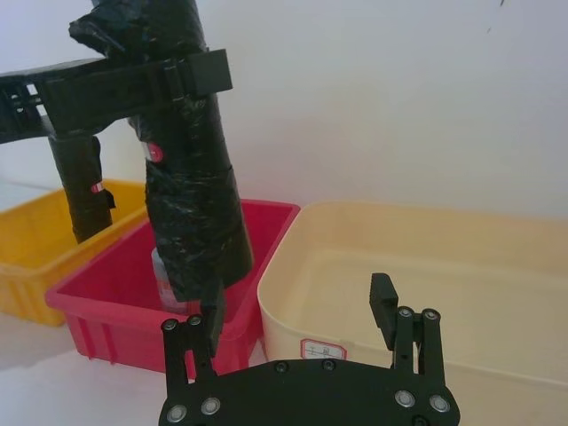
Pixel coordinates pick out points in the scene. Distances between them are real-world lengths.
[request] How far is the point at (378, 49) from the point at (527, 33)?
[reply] 5.6 inches
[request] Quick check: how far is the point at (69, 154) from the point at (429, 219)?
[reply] 17.6 inches
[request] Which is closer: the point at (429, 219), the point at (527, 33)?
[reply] the point at (527, 33)
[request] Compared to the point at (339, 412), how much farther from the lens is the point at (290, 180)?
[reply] 16.8 inches
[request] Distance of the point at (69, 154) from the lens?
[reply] 16.4 inches
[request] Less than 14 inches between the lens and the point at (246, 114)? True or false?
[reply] false
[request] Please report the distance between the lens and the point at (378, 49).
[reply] 15.6 inches
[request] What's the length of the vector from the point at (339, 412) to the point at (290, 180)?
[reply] 17.3 inches
